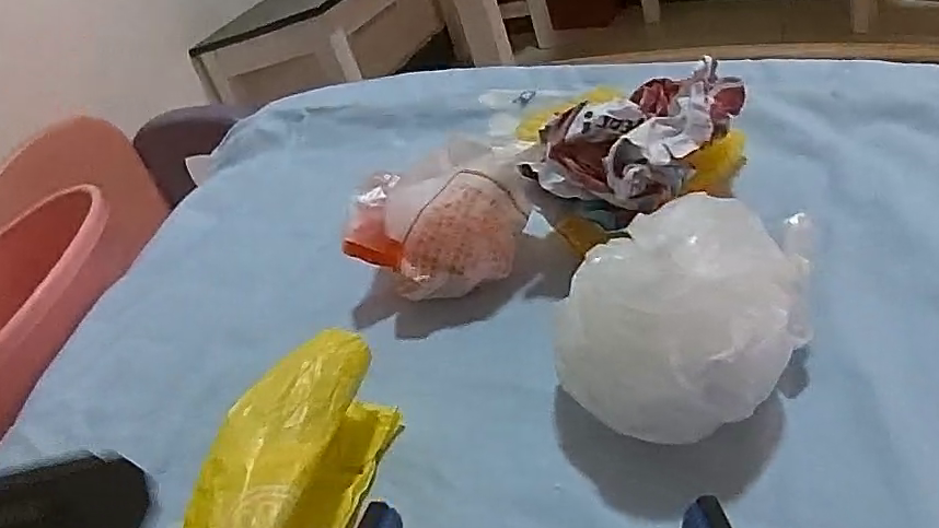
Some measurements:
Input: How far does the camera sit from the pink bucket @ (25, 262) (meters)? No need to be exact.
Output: 0.39 meters.
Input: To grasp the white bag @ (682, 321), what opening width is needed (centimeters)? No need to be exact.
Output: 6 centimeters.
